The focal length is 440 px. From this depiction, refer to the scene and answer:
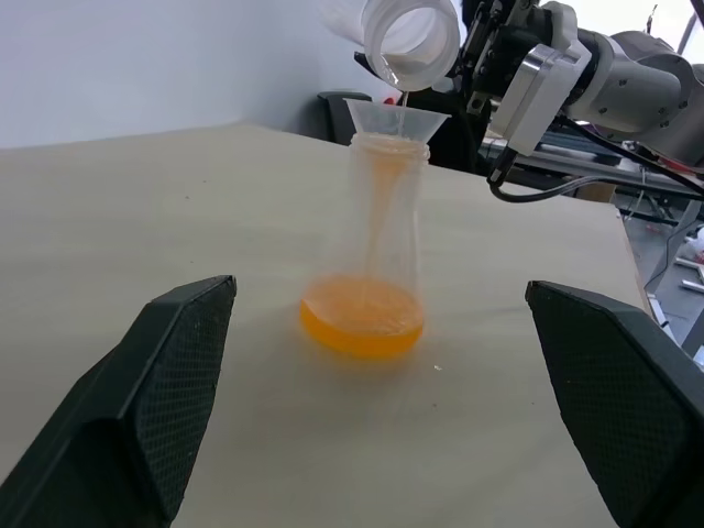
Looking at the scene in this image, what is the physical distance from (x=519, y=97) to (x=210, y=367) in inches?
8.94

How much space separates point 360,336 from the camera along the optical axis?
0.285 metres

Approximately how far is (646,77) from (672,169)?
9.0 cm

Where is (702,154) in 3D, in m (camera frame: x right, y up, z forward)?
(0.235, 0.075, 0.287)

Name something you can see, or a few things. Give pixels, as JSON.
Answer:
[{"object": "bottle", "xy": [373, 249]}]

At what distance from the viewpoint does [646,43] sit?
11.90 inches

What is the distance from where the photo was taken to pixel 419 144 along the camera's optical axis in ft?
0.799

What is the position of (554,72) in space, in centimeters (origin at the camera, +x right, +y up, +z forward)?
(10.6, 10.2, 22.5)

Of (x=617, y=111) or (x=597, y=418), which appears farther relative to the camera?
(x=617, y=111)

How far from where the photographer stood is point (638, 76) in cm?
27.1

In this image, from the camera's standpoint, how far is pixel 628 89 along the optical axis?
0.902 ft

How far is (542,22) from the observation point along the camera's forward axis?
0.862ft

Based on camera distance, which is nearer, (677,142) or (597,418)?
(597,418)

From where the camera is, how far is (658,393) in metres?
0.061

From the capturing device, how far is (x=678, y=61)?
283 mm

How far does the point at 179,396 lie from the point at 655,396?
72 millimetres
